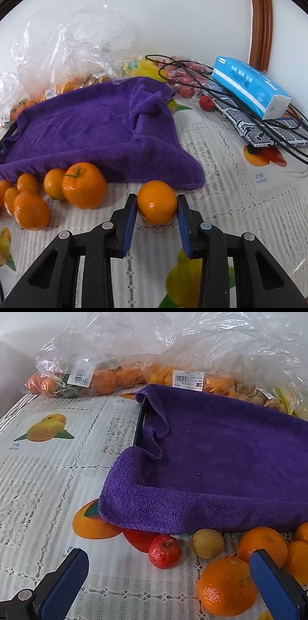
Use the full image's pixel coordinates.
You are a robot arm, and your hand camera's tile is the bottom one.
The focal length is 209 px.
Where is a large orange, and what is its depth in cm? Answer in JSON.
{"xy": [226, 585], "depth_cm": 11.5}
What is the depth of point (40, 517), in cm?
15.6
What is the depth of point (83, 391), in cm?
28.4
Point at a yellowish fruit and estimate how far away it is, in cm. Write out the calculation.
Position in the image: (206, 543)
Opposite edges: (193, 552), (221, 534)
Apparent size = √((221 - 193)² + (552 - 534)²) = 33 px
Real size ≈ 2.5 cm
Distance = focal length · real size / apparent size = 209 · 2.5 / 33 = 15.8 cm
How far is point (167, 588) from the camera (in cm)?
13.8
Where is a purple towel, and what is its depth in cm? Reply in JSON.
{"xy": [241, 468], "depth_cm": 23.0}
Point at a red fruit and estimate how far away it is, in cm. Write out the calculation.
Position in the image: (165, 551)
Opposite edges: (147, 552), (182, 552)
Apparent size = 182 - 147 = 35 px
Real size ≈ 2.4 cm
Distance = focal length · real size / apparent size = 209 · 2.4 / 35 = 14.3 cm
